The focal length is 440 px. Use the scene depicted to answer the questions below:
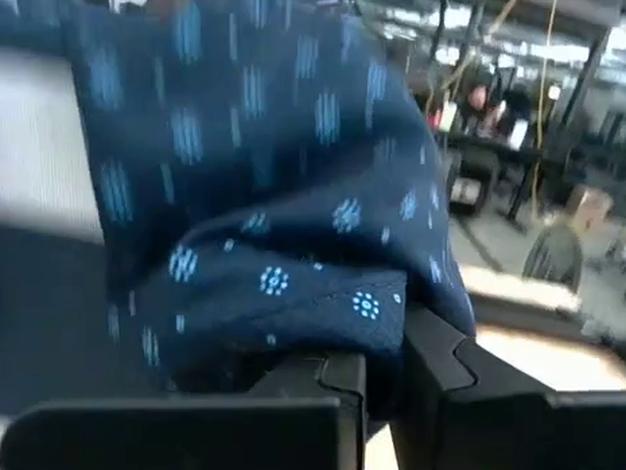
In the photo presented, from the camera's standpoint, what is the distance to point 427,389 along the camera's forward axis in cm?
6.4

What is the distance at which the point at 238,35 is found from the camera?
97 mm

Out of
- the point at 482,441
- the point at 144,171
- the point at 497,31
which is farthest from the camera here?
the point at 497,31

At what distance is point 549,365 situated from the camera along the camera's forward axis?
1.628 feet

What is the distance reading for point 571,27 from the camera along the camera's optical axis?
12.969ft

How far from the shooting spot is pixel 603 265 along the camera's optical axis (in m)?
3.580

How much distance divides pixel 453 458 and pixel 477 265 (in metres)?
3.150

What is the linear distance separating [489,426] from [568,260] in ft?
8.653

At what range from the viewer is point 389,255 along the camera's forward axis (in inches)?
3.45

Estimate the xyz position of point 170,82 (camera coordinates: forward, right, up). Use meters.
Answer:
(0.096, -0.031, 0.033)

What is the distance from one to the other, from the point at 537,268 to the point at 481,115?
7.002 ft

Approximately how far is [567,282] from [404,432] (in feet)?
8.600

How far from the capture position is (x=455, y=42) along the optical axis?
4099 mm

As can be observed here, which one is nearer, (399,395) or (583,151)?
(399,395)

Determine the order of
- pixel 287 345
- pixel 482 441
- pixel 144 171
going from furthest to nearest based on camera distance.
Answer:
pixel 144 171 → pixel 287 345 → pixel 482 441

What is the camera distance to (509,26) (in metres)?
3.989

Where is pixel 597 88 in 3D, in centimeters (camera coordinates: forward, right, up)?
(407.4, 276.1, 142.6)

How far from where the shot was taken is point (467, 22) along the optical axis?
13.183ft

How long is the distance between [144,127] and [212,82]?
1.7cm

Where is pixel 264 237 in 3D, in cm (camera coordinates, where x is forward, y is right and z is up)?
(8.9, -1.0, -0.1)

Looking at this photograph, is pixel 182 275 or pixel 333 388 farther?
pixel 182 275

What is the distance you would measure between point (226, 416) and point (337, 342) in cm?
3.9
